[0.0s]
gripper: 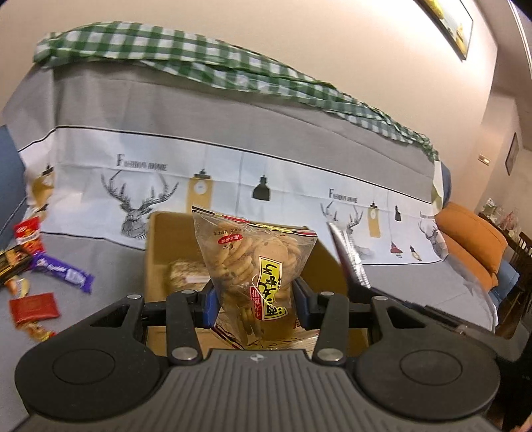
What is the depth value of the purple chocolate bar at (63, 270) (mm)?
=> 283
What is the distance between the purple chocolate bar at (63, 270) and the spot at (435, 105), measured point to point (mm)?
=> 1564
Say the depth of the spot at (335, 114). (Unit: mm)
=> 703
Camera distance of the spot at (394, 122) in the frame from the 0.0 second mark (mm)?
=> 838
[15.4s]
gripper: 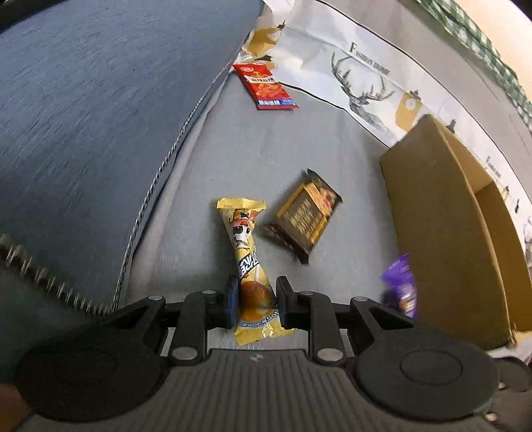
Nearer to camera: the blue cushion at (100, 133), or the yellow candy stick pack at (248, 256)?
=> blue cushion
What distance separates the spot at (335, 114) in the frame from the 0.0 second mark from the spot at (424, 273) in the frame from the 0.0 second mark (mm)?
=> 648
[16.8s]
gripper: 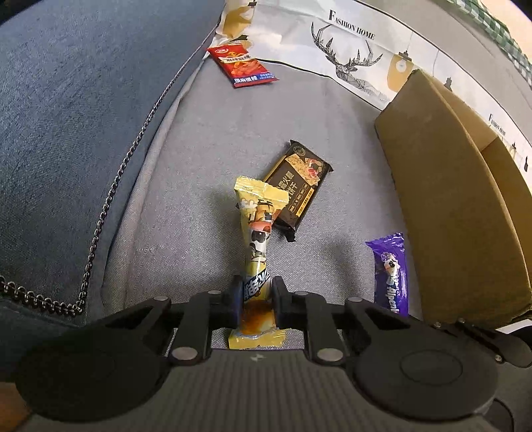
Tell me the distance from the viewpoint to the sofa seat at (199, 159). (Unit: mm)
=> 224
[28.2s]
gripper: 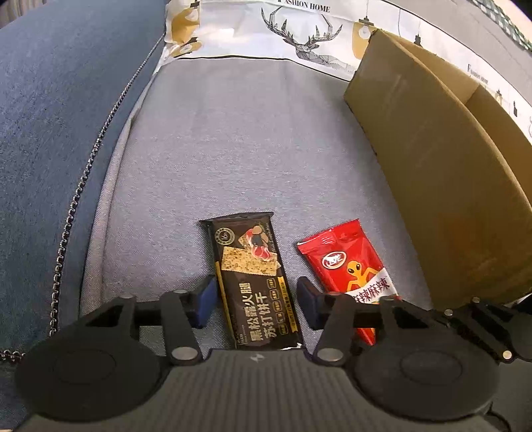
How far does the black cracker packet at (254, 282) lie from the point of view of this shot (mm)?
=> 154
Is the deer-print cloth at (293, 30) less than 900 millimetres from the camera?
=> Yes.
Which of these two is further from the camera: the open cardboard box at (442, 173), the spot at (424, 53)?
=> spot at (424, 53)
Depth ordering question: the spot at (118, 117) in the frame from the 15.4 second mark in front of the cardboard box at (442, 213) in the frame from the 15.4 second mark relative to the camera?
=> Yes.
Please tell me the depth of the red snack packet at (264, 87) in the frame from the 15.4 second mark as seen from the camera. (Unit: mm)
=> 345
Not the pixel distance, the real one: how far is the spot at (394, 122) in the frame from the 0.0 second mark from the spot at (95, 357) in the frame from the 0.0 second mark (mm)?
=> 1086
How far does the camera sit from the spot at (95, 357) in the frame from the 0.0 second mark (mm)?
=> 50
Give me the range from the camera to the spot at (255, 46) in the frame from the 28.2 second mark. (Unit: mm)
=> 380
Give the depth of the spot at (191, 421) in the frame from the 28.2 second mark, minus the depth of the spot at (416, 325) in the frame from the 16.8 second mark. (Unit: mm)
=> -31
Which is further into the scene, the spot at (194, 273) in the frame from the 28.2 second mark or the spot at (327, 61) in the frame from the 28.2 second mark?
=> spot at (327, 61) in the frame from the 28.2 second mark
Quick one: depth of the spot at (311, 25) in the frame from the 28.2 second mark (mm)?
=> 403
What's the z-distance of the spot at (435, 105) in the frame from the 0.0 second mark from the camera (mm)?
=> 949
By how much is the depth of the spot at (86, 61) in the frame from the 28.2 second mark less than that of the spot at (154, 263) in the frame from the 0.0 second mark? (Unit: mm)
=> 242
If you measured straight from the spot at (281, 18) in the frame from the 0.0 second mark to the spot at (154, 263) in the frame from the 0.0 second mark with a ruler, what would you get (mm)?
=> 784
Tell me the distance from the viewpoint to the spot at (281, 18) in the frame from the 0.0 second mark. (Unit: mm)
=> 585
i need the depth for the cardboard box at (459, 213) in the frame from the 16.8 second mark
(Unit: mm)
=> 185
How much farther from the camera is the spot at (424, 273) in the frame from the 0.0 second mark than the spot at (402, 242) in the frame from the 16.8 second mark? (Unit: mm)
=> 578
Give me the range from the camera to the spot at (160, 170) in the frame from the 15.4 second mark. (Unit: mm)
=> 176
